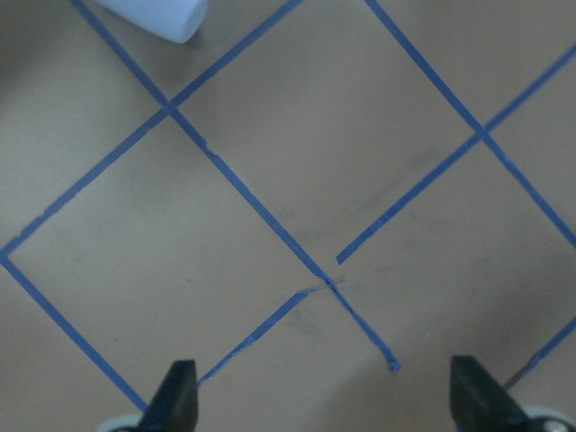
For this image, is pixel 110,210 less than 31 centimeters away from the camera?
no
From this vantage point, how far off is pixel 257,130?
around 44.4 centimeters
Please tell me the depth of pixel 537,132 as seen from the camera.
around 46.0 centimeters
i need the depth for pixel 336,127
around 44.9 centimeters
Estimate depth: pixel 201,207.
around 44.4 centimeters
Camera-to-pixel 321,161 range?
around 44.9 centimeters
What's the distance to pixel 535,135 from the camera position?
around 46.0 centimeters
